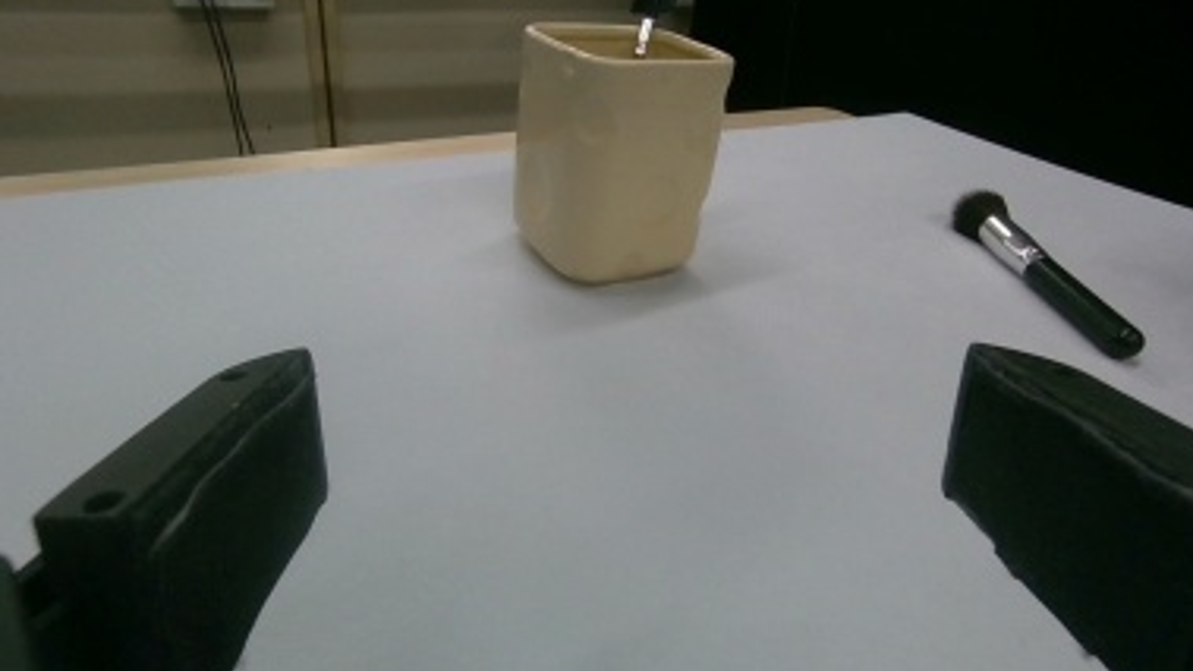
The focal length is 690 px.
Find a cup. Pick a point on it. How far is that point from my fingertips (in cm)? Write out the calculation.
Where the fingertips would meet: at (625, 376), depth ≈ 11.4 cm
Cup: at (618, 118), depth ≈ 28.9 cm
Forward = object depth − fingertip depth = 28.9 − 11.4 = 17.5 cm
Right of the fingertips ≈ 1.2 cm
Down from the fingertips ≈ -9.8 cm
Total distance = √(forward² + right² + down²) = √(17.5² + 1.2² + (-9.8)²) = 20.1 cm
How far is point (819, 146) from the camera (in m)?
0.58
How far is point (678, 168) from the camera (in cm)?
31.8
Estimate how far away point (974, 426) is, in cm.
8.9
